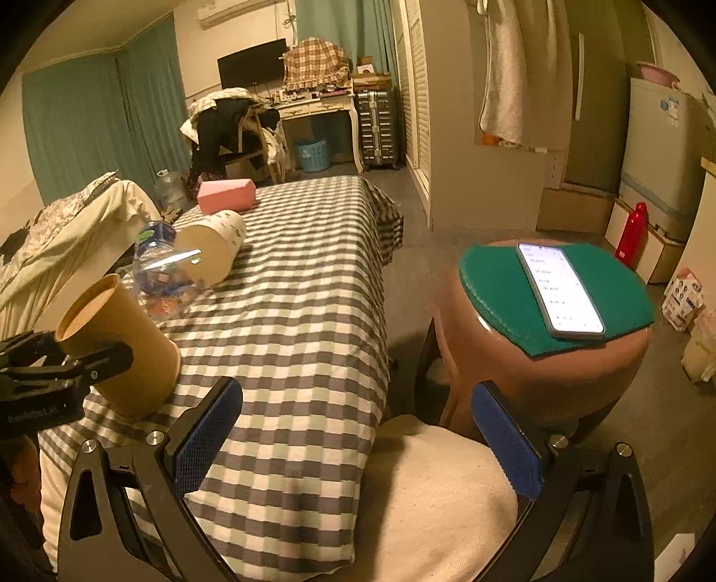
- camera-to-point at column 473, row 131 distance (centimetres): 94.0
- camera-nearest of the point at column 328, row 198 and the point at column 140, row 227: point at column 328, row 198
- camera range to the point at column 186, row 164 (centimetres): 250.7
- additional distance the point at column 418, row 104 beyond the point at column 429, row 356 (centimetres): 86.5
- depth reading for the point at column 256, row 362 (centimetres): 18.3
